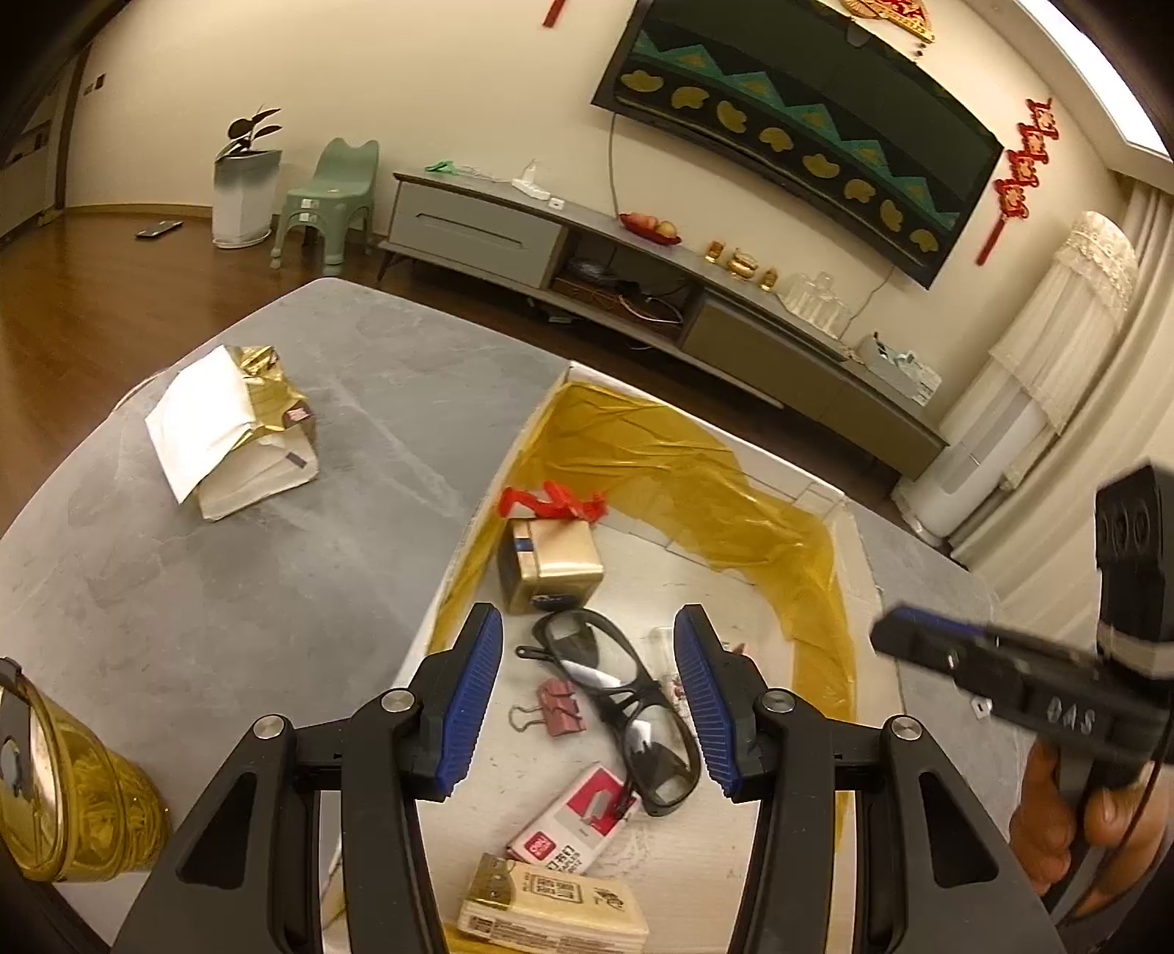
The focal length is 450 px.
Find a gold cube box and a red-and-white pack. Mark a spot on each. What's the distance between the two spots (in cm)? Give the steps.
Gold cube box: at (551, 569), depth: about 25.6 cm
Red-and-white pack: at (577, 812), depth: about 19.0 cm
Gap in the image plane: about 12.1 cm
Depth gap = 25.6 - 19.0 = 6.6 cm
Distance = sqrt(gap in the image plane^2 + depth gap^2) = sqrt(12.1^2 + 6.6^2) = 13.8 cm
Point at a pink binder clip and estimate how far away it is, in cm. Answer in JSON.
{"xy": [562, 709], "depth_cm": 24.1}
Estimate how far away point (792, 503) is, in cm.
30.5
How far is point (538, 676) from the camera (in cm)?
25.4
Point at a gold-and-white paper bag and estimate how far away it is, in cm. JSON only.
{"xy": [232, 430], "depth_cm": 21.7}
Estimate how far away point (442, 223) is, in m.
1.253
